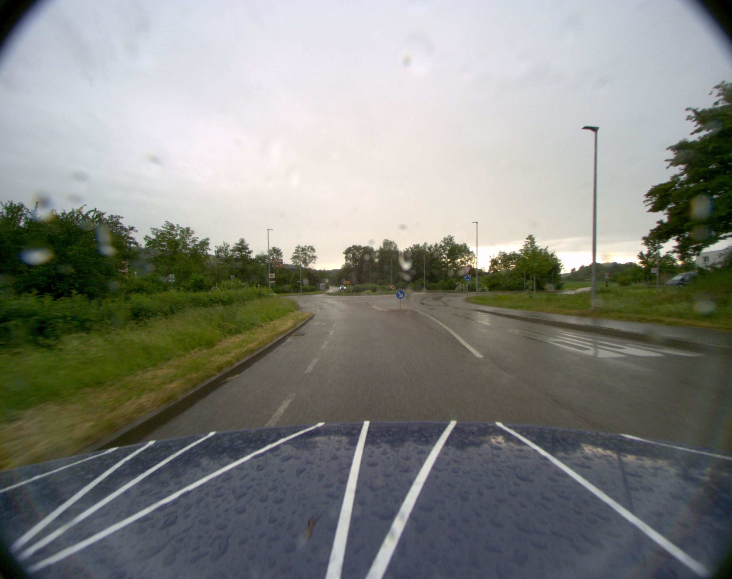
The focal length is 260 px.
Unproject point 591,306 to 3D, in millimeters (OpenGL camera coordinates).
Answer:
(10033, -637, -11496)

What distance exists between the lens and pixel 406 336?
8488 millimetres

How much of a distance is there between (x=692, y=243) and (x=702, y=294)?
5274 millimetres

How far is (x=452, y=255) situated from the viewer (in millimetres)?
57296

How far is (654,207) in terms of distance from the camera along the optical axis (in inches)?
542

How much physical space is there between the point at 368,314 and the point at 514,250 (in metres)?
57.1

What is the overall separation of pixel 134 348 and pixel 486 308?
56.9ft

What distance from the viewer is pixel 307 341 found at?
8.53m

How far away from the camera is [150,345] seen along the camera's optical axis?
5396 mm

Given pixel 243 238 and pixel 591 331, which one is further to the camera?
pixel 243 238

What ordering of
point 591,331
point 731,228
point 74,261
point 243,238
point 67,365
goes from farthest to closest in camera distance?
point 243,238 > point 74,261 > point 731,228 > point 591,331 > point 67,365

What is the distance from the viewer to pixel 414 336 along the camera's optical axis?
8.45 metres

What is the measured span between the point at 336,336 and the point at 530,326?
7.78 metres

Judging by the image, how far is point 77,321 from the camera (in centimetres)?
566

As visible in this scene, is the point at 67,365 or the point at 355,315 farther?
the point at 355,315

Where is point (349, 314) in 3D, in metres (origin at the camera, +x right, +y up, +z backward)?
(-1.17, -1.41, -16.61)

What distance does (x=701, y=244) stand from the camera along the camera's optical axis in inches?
471

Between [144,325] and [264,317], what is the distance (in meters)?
4.41

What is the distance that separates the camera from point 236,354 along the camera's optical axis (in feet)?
20.6

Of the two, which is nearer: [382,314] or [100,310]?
[100,310]

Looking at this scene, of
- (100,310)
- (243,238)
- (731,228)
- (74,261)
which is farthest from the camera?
(243,238)

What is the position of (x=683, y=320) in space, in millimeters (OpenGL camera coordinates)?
(10275, -924, -8366)

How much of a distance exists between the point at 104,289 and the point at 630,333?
90.3ft
